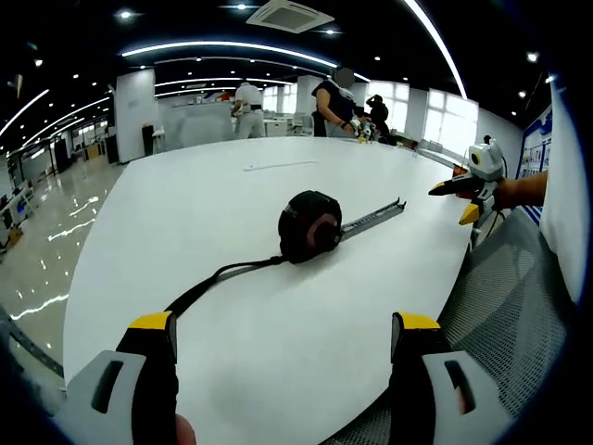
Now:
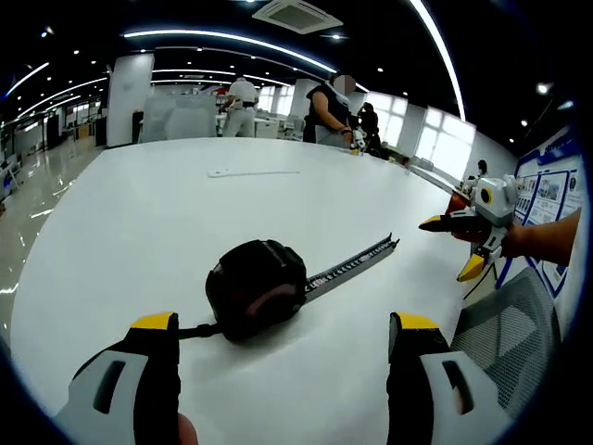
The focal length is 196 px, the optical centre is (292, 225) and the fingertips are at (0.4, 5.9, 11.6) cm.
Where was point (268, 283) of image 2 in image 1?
[321, 211]
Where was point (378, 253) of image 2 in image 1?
[390, 211]
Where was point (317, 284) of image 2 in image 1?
[347, 229]
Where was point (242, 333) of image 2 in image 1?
[303, 254]
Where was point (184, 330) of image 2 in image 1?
[259, 262]
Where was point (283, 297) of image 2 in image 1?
[329, 226]
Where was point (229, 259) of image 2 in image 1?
[294, 201]
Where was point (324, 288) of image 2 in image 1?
[353, 232]
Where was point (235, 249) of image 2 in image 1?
[296, 196]
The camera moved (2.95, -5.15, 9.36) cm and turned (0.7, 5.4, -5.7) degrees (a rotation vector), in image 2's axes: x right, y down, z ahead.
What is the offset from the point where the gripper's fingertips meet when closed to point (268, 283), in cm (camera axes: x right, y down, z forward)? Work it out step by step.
Match in image 1: (321, 211)
Lens distortion: small
Without the rotation = (321, 211) rotated by (-0.7, -5.4, 5.7) degrees = (303, 216)
Shift in y = 216 − 283 = -67 px
Pixels from centre = 216 − 225 = -9 px
Depth = (focal length × move down − pixels from centre × move ahead) ÷ shift = (196 × (-5.15) − (-9) × 9.36) ÷ (-67) = (-1009.4 − (-84.24)) ÷ (-67) = -925.16 ÷ (-67) = 13.8 cm
Right of the camera ≈ -1.7 cm
Down from the camera ≈ 4.3 cm
From the fingertips = (right, down, depth) − fingertips = (-1.7, 4.3, 13.8) − (0.4, 5.9, 11.6) = (-2.1, -1.6, 2.2) cm
Between the fingers? no
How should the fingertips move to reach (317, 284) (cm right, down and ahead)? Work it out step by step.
Match in image 1: (347, 229)
Lens distortion: small
Without the rotation = (347, 229) rotated by (-0.7, -5.4, 5.7) degrees = (327, 236)
Shift in y = 236 − 284 = -48 px
Pixels from centre = 236 − 225 = 11 px
Depth = (focal length × move down − pixels from centre × move ahead) ÷ shift = (196 × (-5.15) − 11 × 9.36) ÷ (-48) = (-1009.4 − 102.96) ÷ (-48) = -1112.36 ÷ (-48) = 23.2 cm
Right of the camera ≈ 3.1 cm
Down from the camera ≈ 7.2 cm
From the fingertips = (right, down, depth) − fingertips = (3.1, 7.2, 23.2) − (0.4, 5.9, 11.6) = (2.7, 1.3, 11.6) cm
Between the fingers? no
